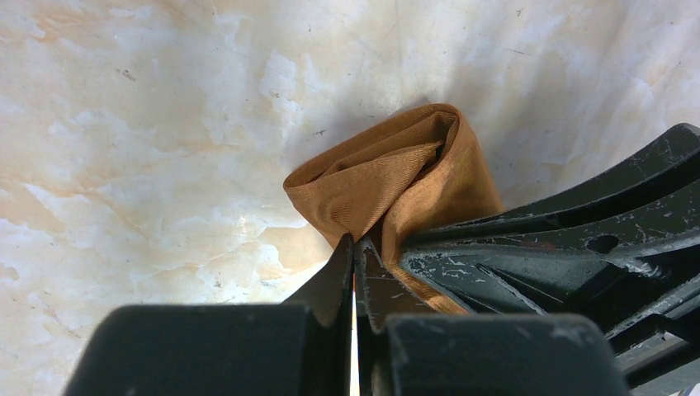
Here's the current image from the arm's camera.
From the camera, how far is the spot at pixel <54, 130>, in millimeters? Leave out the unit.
129
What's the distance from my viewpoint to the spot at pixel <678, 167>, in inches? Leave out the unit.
4.7
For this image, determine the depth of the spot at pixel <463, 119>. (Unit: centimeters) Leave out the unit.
14.6
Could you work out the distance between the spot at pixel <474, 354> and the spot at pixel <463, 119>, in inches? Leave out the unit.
5.1
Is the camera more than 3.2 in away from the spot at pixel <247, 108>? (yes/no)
yes
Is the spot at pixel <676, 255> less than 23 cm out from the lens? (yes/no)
yes
